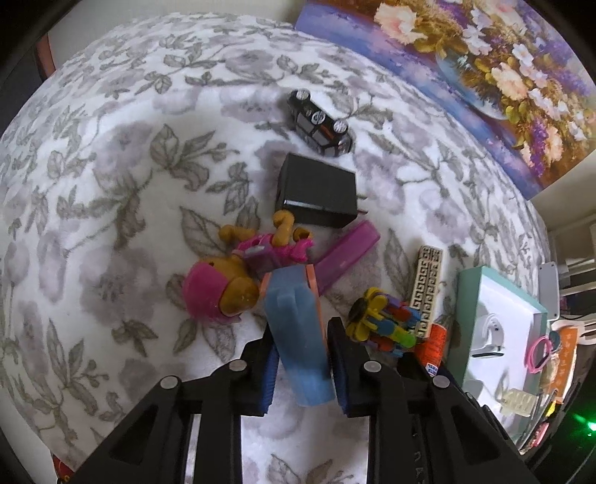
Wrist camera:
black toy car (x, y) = 320,123
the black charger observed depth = 5.4 in.
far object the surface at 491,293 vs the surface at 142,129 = The surface at 491,293.
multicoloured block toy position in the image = 383,324
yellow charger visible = No.
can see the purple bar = Yes.
